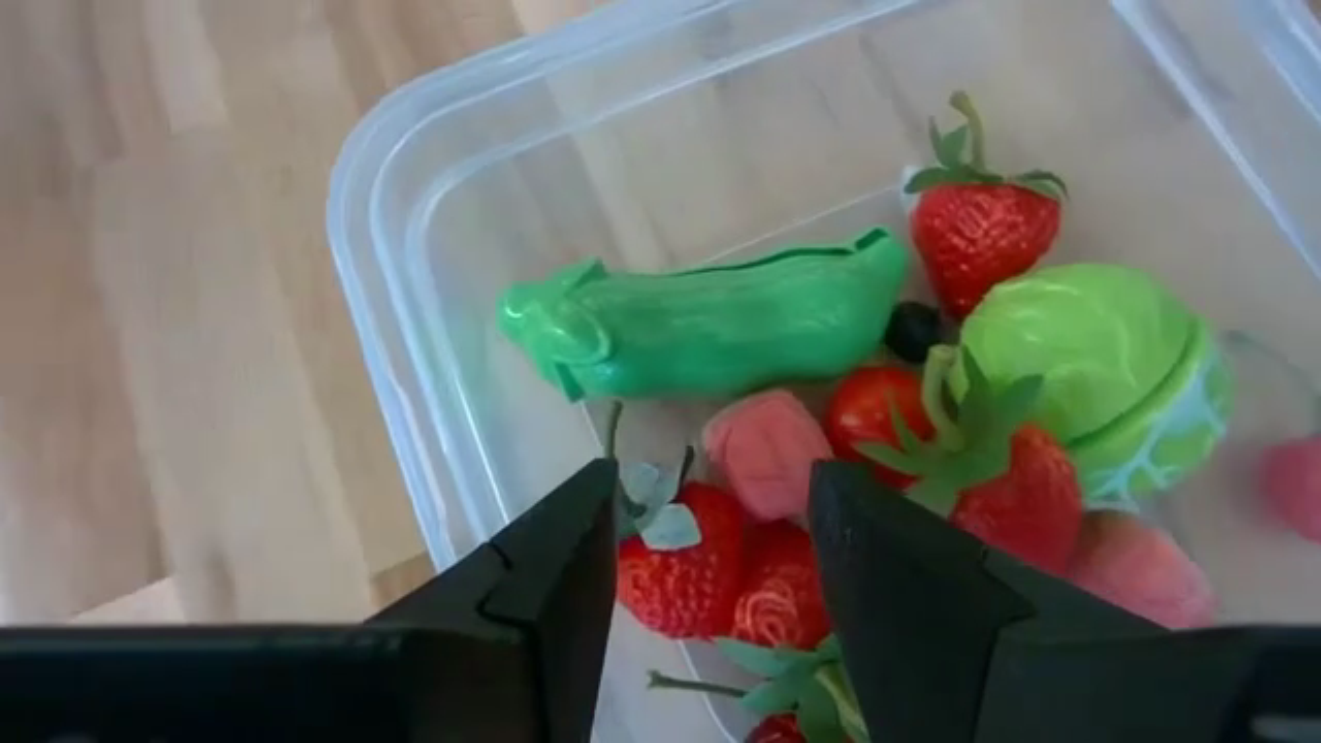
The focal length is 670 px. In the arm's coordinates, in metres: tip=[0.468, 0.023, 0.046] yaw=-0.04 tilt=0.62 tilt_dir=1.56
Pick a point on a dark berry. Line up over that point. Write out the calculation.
Dark berry: pixel (915, 331)
Where the gripper would land: (718, 513)
Offset right in the picture ~ 0.049 m
Offset up in the picture ~ 0.043 m
Picture right, in the arm's axes = (cos(yaw), sin(yaw)) = (cos(-0.04), sin(-0.04)) = (0.999, -0.040)
Picture up, in the arm's axes = (-sin(yaw), cos(yaw)) = (0.040, 0.999)
Move = offset right * picture right + offset up * picture up = 0.049 * (0.999, -0.040) + 0.043 * (0.040, 0.999) = (0.051, 0.041) m
New position = tip + move = (0.468, 0.023) + (0.051, 0.041) = (0.519, 0.064) m
Distance to move = sqrt(0.051**2 + 0.041**2) = 0.065 m
Lined up before moving (within 0.02 m)? 0.065 >= 0.02, so no
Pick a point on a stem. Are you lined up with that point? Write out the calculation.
Stem: pixel (657, 682)
Where the gripper would land: (718, 513)
Offset right in the picture ~ -0.014 m
Offset up in the picture ~ -0.038 m
Picture right, in the arm's axes = (cos(yaw), sin(yaw)) = (cos(-0.04), sin(-0.04)) = (0.999, -0.040)
Picture up, in the arm's axes = (-sin(yaw), cos(yaw)) = (0.040, 0.999)
Move = offset right * picture right + offset up * picture up = -0.014 * (0.999, -0.040) + (-0.038) * (0.040, 0.999) = (-0.016, -0.037) m
New position = tip + move = (0.468, 0.023) + (-0.016, -0.037) = (0.452, -0.014) m
Distance to move = sqrt((-0.016)**2 + (-0.037)**2) = 0.040 m
Lined up (within 0.02 m)? 0.040 >= 0.02, so no
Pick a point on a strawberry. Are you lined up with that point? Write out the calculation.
Strawberry: pixel (781, 620)
Where the gripper would land: (718, 513)
Offset right in the picture ~ 0.013 m
Offset up in the picture ~ -0.023 m
Picture right, in the arm's axes = (cos(yaw), sin(yaw)) = (cos(-0.04), sin(-0.04)) = (0.999, -0.040)
Picture up, in the arm's axes = (-sin(yaw), cos(yaw)) = (0.040, 0.999)
Move = offset right * picture right + offset up * picture up = 0.013 * (0.999, -0.040) + (-0.023) * (0.040, 0.999) = (0.012, -0.023) m
New position = tip + move = (0.468, 0.023) + (0.012, -0.023) = (0.480, 0.000) m
Distance to move = sqrt(0.012**2 + (-0.023)**2) = 0.026 m
Lined up (within 0.02 m)? 0.026 >= 0.02, so no
